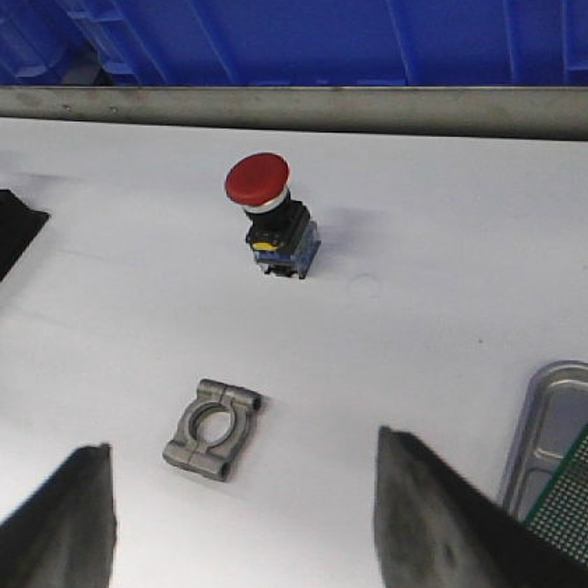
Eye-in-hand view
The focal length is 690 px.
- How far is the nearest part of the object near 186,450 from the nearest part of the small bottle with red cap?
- 7.8 centimetres
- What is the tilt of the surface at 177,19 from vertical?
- 11°
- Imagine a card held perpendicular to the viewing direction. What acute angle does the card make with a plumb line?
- 49°
